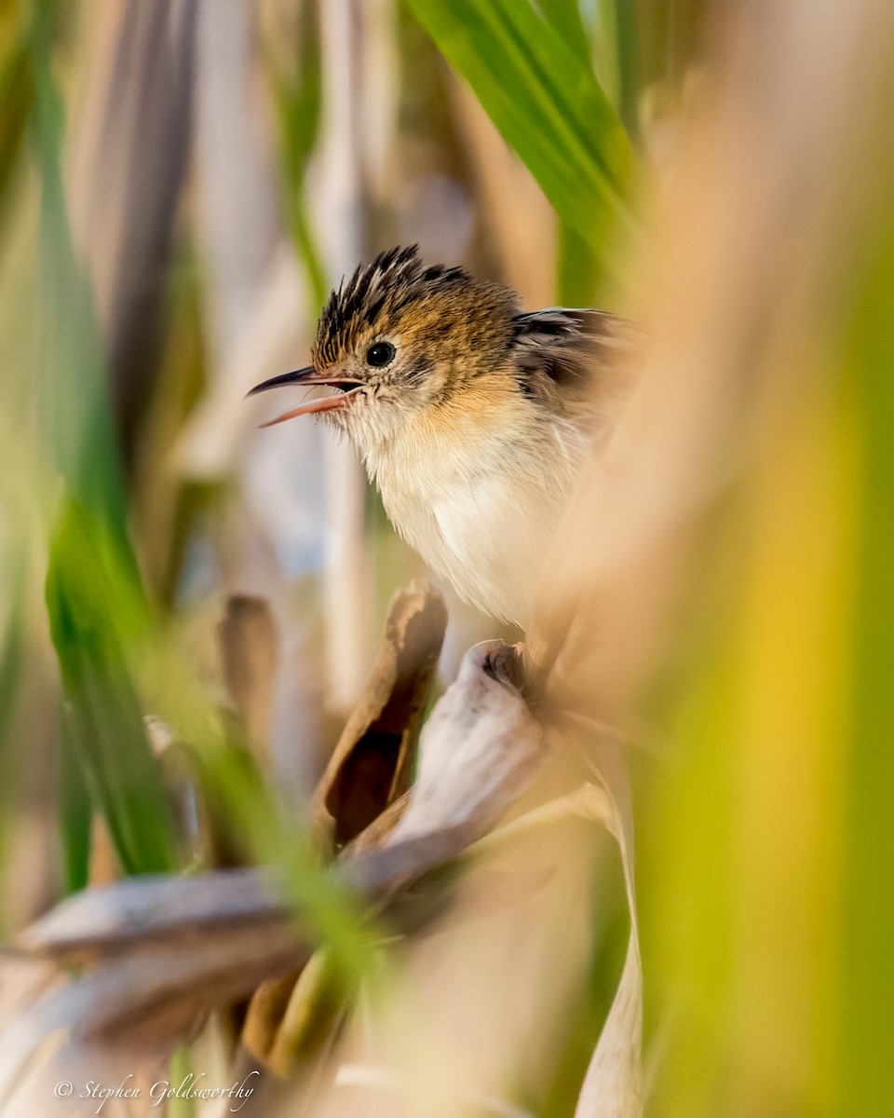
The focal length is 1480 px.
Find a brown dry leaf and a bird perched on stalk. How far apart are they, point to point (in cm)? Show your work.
Brown dry leaf: pixel (382, 720), depth ~ 18.6 cm
Bird perched on stalk: pixel (464, 414), depth ~ 20.0 cm
Offset across the image ~ 4.1 cm
Depth offset = 20.0 - 18.6 = 1.4 cm
Straight-line distance = sqrt(offset across the image**2 + depth offset**2) = sqrt(4.1**2 + 1.4**2) = 4.3 cm
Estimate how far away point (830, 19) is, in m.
0.127
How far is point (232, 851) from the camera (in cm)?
19.4
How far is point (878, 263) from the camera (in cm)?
12.3
